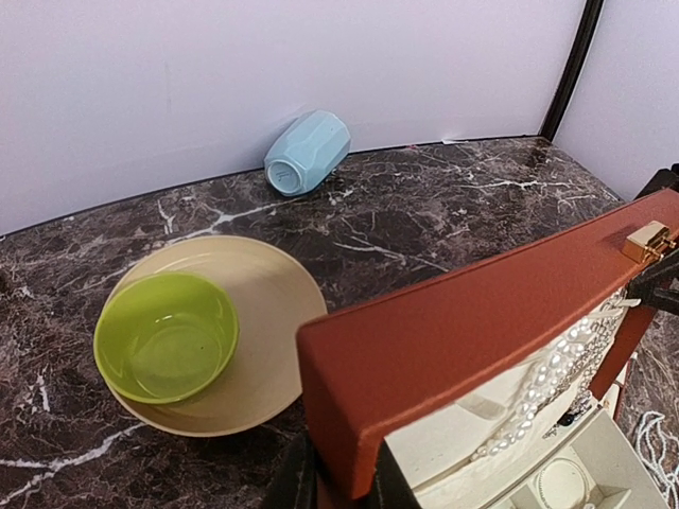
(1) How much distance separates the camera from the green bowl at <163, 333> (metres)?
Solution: about 0.278 metres
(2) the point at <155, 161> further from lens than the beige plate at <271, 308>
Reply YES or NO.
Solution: YES
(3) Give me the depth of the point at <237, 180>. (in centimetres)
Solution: about 47.0 centimetres
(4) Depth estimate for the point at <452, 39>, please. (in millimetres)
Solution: about 500 millimetres
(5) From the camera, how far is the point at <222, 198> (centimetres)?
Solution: about 44.0 centimetres
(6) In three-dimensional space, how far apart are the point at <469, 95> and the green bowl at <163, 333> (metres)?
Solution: about 0.627 metres
